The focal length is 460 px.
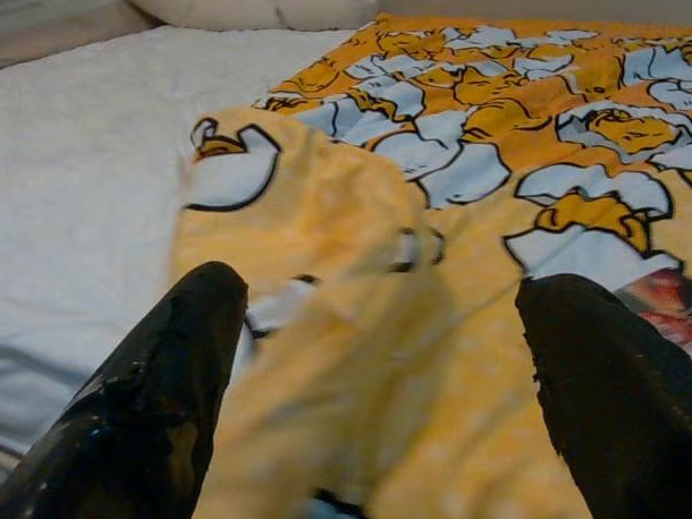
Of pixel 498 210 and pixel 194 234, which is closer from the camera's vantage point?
pixel 194 234

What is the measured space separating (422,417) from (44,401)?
0.919ft

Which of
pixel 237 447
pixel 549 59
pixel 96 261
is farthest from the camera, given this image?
pixel 549 59

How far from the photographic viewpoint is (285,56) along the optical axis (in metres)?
1.016

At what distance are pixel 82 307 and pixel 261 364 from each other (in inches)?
9.54

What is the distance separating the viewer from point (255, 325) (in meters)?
0.266

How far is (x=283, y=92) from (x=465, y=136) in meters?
0.329

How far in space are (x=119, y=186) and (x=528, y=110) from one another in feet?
1.787

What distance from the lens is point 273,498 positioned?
206mm

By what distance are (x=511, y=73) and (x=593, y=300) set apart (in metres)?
0.833

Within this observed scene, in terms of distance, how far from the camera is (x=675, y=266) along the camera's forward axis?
36.0 cm

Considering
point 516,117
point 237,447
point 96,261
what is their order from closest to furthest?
point 237,447, point 96,261, point 516,117

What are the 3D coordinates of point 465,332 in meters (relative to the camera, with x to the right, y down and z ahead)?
(0.081, 0.050, 0.316)

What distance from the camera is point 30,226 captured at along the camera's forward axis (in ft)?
1.607

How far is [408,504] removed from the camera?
23.6 centimetres

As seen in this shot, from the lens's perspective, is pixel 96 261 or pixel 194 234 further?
pixel 96 261

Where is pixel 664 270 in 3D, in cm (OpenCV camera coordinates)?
(23.9, 0.8, 34.5)

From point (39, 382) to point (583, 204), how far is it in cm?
48.1

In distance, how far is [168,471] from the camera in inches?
2.51

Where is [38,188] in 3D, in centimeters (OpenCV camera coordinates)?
(-37.1, -8.5, 55.6)

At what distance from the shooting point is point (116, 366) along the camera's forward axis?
0.063 metres

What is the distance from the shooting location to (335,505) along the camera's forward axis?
25.3 centimetres

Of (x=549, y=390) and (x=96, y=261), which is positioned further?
(x=96, y=261)
